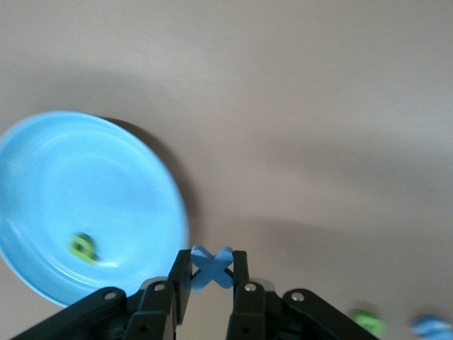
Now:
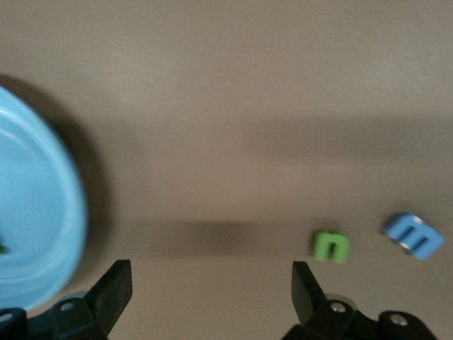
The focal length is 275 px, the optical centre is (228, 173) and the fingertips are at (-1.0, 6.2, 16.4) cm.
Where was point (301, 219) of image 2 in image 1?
[344, 298]
